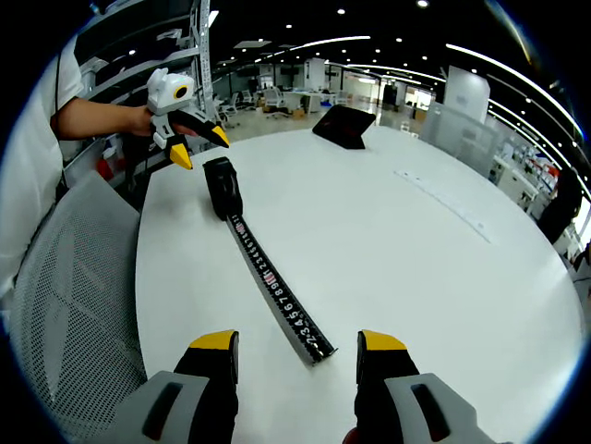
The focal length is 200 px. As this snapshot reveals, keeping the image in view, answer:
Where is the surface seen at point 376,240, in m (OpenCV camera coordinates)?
(0.110, 0.008, 0.261)

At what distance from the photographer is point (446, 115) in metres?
0.67

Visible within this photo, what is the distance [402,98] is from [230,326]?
6130 millimetres

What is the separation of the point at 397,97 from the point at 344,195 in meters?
5.87

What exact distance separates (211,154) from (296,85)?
5634mm

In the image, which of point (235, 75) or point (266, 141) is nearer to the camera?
point (266, 141)

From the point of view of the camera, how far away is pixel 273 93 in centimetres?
372.6

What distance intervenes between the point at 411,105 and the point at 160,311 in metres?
6.09

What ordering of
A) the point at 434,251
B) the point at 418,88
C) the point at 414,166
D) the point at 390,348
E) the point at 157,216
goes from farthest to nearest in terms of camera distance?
the point at 418,88 → the point at 414,166 → the point at 157,216 → the point at 434,251 → the point at 390,348

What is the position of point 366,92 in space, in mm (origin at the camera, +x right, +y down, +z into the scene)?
(1916, -4001, 4204)

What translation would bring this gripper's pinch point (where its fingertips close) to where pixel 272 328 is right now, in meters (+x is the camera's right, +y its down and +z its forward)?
(-0.029, 0.030, 0.050)

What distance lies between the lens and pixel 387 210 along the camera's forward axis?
31.3 cm

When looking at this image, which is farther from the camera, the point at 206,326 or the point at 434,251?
the point at 434,251

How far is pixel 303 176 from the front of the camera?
38.7cm

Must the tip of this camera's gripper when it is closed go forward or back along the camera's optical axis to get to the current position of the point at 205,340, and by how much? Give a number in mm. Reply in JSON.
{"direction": "back", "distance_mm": 45}

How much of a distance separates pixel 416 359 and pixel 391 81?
20.445 feet

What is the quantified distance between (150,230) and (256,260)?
0.22 meters

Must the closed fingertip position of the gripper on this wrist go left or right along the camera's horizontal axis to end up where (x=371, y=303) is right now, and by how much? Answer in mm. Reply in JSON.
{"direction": "right", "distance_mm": 76}

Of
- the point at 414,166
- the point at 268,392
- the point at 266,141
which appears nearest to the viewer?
the point at 268,392

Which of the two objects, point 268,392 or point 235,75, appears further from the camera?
point 235,75

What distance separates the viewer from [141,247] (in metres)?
0.25

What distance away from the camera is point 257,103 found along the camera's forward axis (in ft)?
14.04

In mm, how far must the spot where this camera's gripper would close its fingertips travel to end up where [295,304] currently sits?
59

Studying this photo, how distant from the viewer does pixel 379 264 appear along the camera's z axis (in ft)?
0.76

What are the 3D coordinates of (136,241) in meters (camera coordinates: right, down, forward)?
(-0.307, 0.013, 0.278)

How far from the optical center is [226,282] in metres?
0.21

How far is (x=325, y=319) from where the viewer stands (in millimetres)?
183
